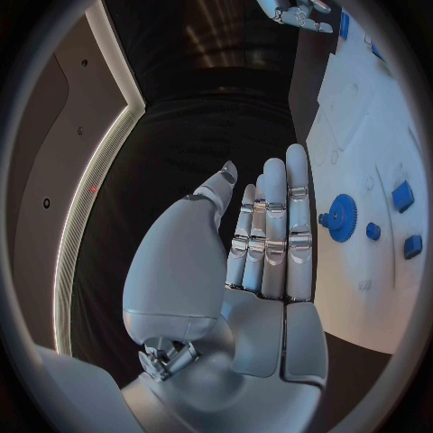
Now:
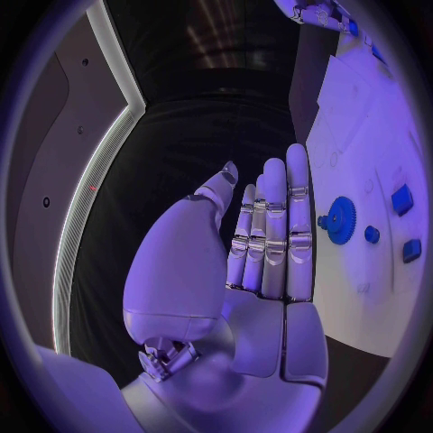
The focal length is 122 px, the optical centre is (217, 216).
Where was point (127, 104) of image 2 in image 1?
[127, 104]
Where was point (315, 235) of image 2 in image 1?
[316, 233]
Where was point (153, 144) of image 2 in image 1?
[153, 144]
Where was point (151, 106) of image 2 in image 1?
[150, 106]
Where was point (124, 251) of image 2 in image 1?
[125, 251]
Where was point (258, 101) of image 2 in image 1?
[258, 100]
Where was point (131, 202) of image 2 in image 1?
[131, 202]
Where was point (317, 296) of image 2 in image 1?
[319, 293]
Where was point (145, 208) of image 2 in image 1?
[146, 208]
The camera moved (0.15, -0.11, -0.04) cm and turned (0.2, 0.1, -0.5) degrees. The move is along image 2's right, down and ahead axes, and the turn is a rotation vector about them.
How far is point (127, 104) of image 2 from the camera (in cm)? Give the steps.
In image 1: (127, 104)
Lens distortion: too large to triangulate
Estimated depth ≈ 100.5 cm
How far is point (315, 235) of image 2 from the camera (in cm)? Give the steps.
In image 1: (316, 233)
Lens distortion: too large to triangulate
Estimated depth ≈ 22.4 cm
